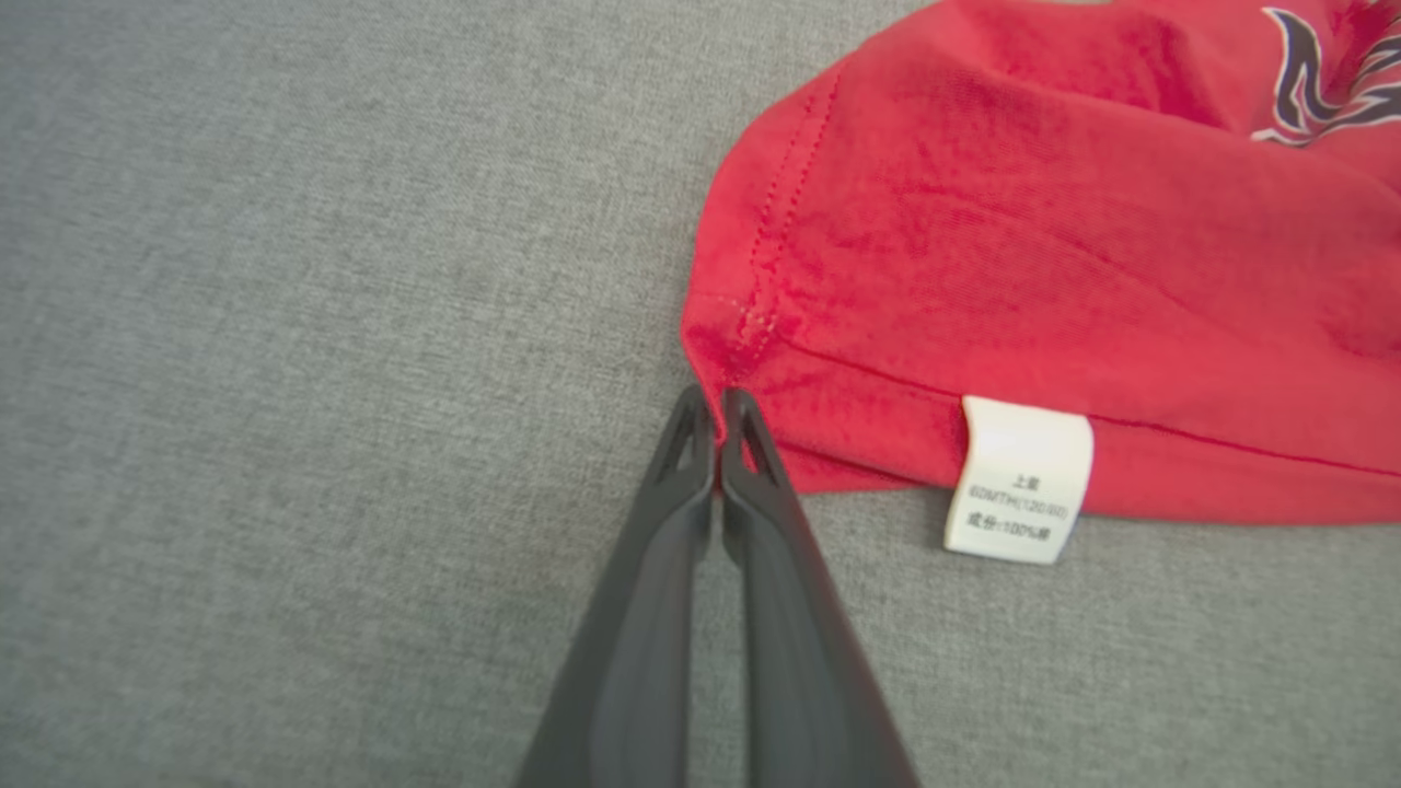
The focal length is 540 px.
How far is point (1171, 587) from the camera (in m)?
0.11
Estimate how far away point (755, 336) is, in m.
0.10
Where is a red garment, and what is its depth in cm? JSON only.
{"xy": [1057, 211], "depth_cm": 10.3}
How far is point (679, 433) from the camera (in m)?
0.09
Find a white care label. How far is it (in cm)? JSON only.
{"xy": [1019, 496], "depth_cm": 9.9}
